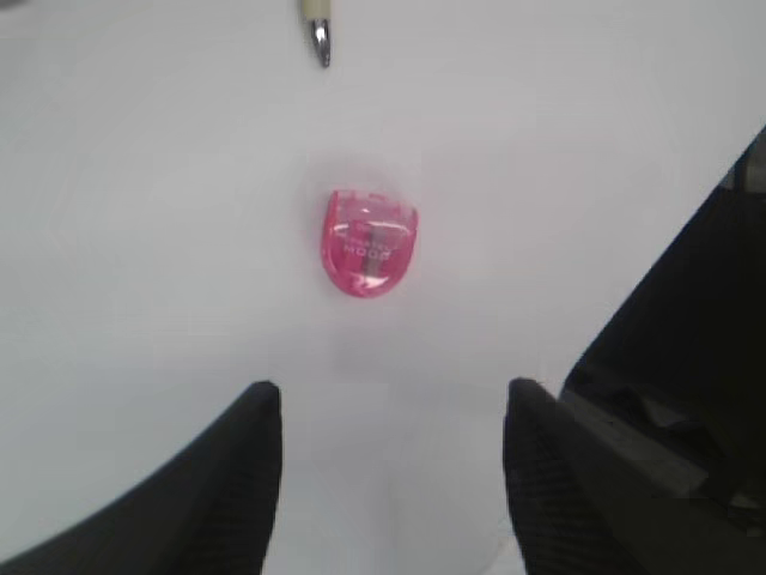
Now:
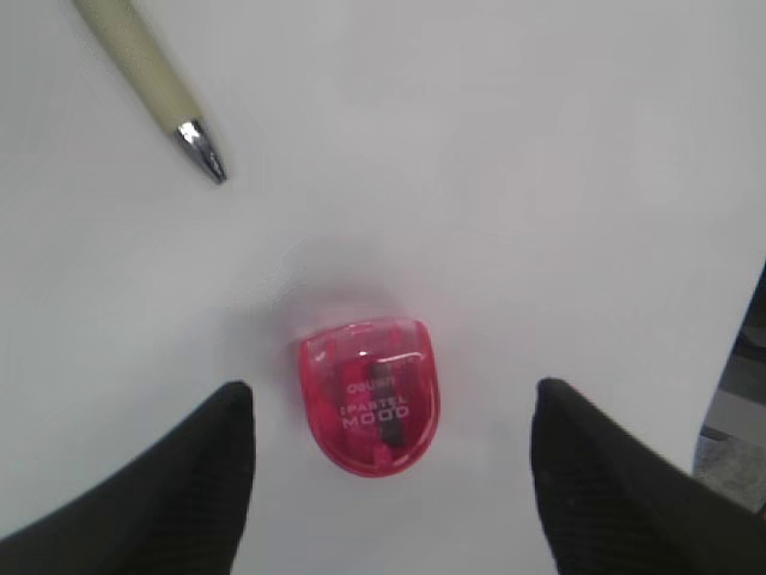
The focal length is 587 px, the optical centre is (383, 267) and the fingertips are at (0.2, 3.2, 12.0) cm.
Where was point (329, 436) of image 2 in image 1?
[331, 255]
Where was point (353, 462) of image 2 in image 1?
[341, 278]
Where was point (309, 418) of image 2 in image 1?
[322, 240]
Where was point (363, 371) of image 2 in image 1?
[368, 224]
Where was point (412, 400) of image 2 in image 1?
[393, 253]
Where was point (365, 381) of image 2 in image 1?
[367, 230]
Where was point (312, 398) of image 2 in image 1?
[330, 228]
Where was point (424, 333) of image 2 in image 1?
[415, 218]
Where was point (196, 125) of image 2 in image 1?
[325, 25]
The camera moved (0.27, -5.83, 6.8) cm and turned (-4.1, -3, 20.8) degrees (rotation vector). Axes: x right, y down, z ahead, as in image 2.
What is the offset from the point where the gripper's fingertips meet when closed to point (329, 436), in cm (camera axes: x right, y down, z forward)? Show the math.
In image 1: (331, 255)
Lens distortion: small
Corrected for the turn = (331, 255) rotated by (4.1, 3, -20.8) degrees = (353, 228)
Parallax in y = 228 - 436 = -208 px
Pixels from centre = 228 - 267 = -39 px
Depth = (focal length * move down - pixels from centre * move ahead) / parallax = (587 * (-5.83) - (-39) * 6.8) / (-208) = (-3422.21 - (-265.2)) / (-208) = -3157.01 / (-208) = 15.2 cm
Right of the camera = (x - centre x) * depth / focal length = (329 - 383) * 15.2 / 587 = -1.4 cm
Down from the camera = (y - centre y) * depth / focal length = (436 - 267) * 15.2 / 587 = 4.4 cm
From the fingertips = (right, down, depth) - fingertips = (-1.4, 4.4, 15.2) - (0.2, 3.2, 12.0) = (-1.6, 1.2, 3.2) cm
Between the fingers? no
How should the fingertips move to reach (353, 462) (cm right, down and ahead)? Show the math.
In image 1: (341, 278)
Lens distortion: small
Corrected for the turn = (341, 278) rotated by (4.1, 3, -20.8) degrees = (370, 246)
Parallax in y = 246 - 462 = -216 px
Pixels from centre = 246 - 267 = -21 px
Depth = (focal length * move down - pixels from centre * move ahead) / parallax = (587 * (-5.83) - (-21) * 6.8) / (-216) = (-3422.21 - (-142.8)) / (-216) = -3279.41 / (-216) = 15.2 cm
Right of the camera = (x - centre x) * depth / focal length = (353 - 383) * 15.2 / 587 = -0.8 cm
Down from the camera = (y - centre y) * depth / focal length = (462 - 267) * 15.2 / 587 = 5.0 cm
From the fingertips = (right, down, depth) - fingertips = (-0.8, 5.0, 15.2) - (0.2, 3.2, 12.0) = (-1.0, 1.8, 3.2) cm
Between the fingers? no
